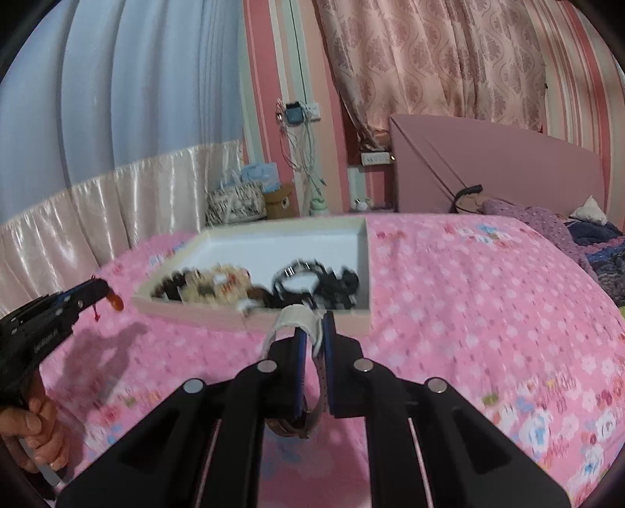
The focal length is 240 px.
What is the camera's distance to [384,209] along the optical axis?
1.18 metres

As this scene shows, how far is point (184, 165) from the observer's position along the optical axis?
687 millimetres

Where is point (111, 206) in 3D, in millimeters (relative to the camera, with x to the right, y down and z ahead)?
(-533, -133, 462)

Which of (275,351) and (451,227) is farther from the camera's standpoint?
(451,227)

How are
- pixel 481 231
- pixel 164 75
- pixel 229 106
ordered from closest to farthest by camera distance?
pixel 481 231 → pixel 164 75 → pixel 229 106

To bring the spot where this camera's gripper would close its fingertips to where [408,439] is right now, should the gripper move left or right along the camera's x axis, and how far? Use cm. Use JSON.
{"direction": "right", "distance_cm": 2.3}

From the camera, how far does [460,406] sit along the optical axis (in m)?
0.05

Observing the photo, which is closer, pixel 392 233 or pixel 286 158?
pixel 392 233

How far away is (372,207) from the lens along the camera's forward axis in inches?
47.93

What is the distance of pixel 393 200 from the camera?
3.923 feet

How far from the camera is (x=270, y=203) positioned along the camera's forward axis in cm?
104.3

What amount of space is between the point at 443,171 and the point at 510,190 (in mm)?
449

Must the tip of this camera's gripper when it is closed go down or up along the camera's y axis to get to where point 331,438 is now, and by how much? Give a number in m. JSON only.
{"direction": "down", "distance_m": 0.092}

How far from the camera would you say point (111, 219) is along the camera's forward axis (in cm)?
47.2

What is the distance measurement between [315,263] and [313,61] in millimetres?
1158

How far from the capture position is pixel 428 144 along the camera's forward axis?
97.6 centimetres

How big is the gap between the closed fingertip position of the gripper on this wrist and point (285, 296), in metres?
0.13

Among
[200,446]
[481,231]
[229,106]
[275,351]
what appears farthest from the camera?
[229,106]

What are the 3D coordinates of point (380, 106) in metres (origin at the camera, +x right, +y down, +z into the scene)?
(0.334, -0.744, 0.998)

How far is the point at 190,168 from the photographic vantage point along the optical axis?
700 millimetres

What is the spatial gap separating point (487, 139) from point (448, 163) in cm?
30.9

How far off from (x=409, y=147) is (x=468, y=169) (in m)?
0.34

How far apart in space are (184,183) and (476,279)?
2.729 feet

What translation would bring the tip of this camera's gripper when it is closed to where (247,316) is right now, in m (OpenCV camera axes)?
(-0.066, 0.023, 0.100)

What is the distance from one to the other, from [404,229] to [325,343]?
1.162ft

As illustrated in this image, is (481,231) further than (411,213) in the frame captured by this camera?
No

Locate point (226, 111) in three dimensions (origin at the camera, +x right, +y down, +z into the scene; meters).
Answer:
(-0.430, -0.717, 0.984)
